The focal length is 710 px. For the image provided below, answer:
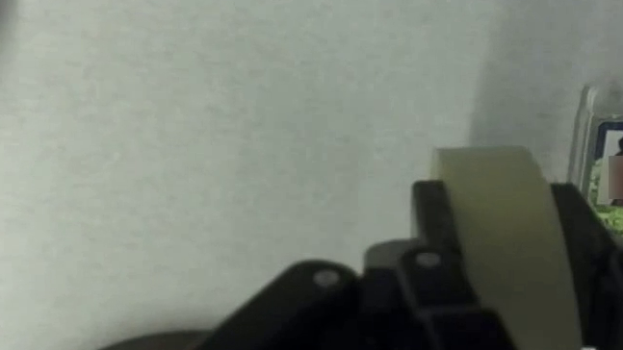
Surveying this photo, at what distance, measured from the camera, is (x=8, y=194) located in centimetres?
27.3

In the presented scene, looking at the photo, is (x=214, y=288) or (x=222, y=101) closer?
(x=222, y=101)

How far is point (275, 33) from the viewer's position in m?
0.253

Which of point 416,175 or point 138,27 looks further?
point 416,175

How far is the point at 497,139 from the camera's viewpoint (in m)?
0.270

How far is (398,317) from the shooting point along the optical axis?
118mm

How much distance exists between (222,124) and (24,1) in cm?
7.9

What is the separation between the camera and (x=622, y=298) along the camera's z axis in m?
0.118

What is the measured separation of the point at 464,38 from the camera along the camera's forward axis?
255 mm

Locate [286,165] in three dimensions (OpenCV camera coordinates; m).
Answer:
(-0.009, -0.004, 0.271)

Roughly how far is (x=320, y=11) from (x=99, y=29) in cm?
7.7

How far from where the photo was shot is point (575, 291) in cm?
14.7

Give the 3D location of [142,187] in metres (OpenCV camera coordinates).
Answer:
(-0.063, 0.005, 0.273)

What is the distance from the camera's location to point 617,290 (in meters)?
0.121

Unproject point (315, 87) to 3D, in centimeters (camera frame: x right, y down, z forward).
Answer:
(0.2, -3.2, 26.1)

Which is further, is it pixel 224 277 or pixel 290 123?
pixel 224 277

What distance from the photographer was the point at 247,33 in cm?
25.2

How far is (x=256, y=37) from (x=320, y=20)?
24mm

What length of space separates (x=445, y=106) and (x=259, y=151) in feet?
0.238

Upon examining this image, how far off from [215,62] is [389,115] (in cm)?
6.7

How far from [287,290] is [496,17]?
0.170 m
